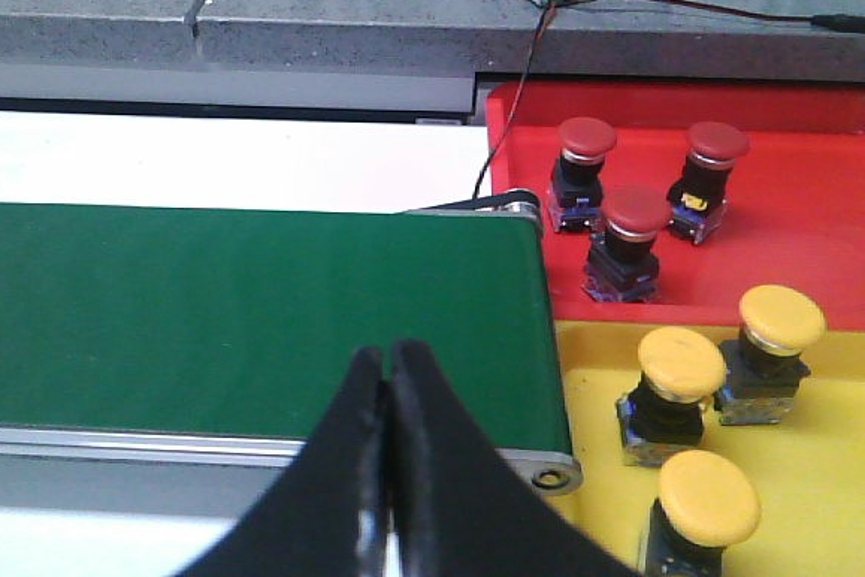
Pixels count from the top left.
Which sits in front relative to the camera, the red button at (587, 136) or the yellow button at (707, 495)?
The yellow button.

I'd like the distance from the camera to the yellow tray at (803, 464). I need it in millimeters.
378 mm.

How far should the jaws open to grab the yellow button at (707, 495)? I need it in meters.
0.036 m.

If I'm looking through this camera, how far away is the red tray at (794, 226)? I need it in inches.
20.1 in.

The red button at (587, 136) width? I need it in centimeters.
3.5 cm.

